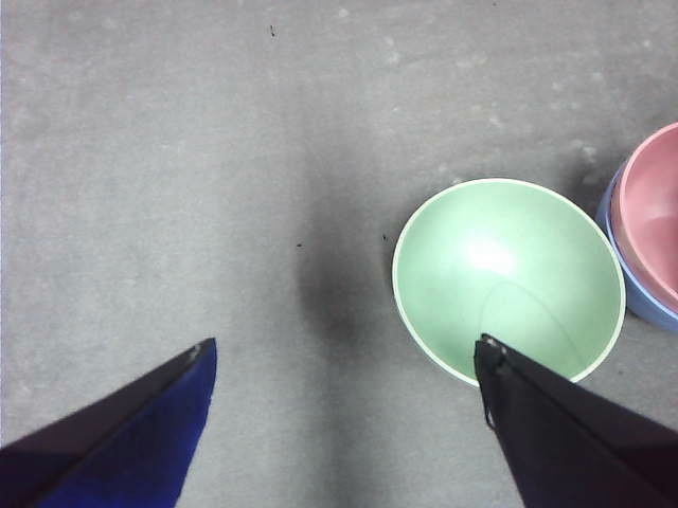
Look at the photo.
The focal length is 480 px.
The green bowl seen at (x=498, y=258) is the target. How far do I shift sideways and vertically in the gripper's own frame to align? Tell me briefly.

Move the gripper 122 mm right and 68 mm down.

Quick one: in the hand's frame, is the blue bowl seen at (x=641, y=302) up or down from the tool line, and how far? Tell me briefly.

Go 76 mm down.

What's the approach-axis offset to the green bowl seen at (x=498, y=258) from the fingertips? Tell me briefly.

The green bowl seen at (x=498, y=258): 249 mm.

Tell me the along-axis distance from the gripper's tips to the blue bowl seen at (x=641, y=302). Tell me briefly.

Around 186 mm forward.

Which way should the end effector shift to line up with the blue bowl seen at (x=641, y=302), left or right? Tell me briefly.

I'm going with right.

